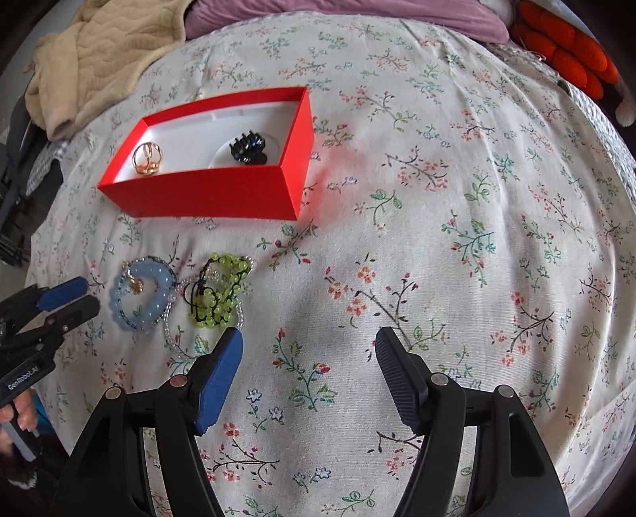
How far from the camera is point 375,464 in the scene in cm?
10.4

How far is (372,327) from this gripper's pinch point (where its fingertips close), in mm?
35

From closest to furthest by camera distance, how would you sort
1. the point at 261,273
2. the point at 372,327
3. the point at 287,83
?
the point at 372,327, the point at 261,273, the point at 287,83

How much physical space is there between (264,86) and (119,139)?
0.240 metres

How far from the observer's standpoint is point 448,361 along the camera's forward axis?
12.1cm

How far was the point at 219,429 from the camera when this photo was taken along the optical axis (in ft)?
0.408

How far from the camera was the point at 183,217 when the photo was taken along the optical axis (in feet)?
0.596

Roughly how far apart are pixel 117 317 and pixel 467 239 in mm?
287

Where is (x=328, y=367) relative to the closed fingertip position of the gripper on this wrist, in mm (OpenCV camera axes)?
(9, 20, 3)

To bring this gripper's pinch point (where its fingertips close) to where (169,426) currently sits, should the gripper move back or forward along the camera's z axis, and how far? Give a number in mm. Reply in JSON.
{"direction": "back", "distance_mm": 79}

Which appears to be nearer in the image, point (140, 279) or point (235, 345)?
point (235, 345)

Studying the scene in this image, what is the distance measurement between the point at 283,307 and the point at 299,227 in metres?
0.056

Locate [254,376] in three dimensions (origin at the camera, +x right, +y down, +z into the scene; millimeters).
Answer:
(-35, 66, 138)

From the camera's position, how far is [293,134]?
13.2cm

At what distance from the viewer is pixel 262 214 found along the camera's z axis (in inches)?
6.58

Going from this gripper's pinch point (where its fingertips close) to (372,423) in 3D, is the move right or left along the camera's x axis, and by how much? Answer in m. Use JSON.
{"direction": "right", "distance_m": 0.034}

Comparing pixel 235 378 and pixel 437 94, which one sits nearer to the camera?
pixel 235 378

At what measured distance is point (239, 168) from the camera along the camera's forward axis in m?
0.123

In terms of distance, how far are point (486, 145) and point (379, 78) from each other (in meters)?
0.143

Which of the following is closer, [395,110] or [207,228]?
[207,228]

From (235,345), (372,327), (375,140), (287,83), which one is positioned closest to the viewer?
(235,345)

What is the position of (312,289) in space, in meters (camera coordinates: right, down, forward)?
(0.001, 0.013, 0.148)

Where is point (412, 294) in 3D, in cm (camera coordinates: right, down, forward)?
(6.1, 1.5, 13.8)

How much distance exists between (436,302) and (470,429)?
0.087 metres

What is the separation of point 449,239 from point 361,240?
0.205ft

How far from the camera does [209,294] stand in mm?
154

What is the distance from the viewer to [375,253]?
5.83 inches
